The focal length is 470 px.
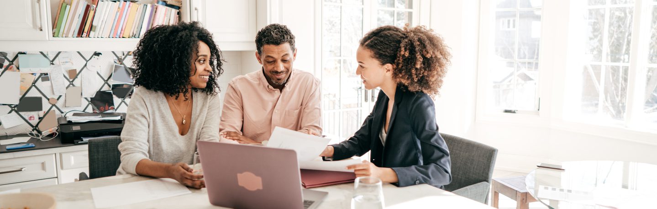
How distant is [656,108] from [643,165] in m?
1.36

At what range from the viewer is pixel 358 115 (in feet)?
13.0

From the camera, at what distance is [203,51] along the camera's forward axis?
2010 millimetres

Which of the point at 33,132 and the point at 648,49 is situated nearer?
the point at 33,132

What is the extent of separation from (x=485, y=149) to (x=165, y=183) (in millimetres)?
1241

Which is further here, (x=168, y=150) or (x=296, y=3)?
(x=296, y=3)

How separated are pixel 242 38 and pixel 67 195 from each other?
6.37ft

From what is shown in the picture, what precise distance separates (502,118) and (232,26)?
2641 millimetres

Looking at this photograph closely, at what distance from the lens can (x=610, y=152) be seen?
3.78 metres

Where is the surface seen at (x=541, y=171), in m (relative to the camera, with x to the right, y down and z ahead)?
(1.07, 0.34, 2.36)

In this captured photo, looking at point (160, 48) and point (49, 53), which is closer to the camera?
point (160, 48)

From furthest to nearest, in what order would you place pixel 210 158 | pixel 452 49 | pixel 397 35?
pixel 452 49
pixel 397 35
pixel 210 158

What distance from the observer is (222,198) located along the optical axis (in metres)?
1.32

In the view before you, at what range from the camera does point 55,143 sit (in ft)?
9.11

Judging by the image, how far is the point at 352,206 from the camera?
112 cm

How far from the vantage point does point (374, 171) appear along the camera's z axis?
1.52 meters

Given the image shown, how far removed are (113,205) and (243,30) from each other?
2043 mm

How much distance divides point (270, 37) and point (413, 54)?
79 centimetres

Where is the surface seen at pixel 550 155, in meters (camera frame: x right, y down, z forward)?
(1.99, 0.46, 4.20)

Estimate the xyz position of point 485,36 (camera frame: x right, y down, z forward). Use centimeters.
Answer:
(143, -62, 427)

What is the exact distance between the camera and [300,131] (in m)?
2.32

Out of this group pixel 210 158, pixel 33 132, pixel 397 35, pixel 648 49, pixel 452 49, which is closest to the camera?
pixel 210 158

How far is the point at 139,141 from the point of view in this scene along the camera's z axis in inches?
69.8
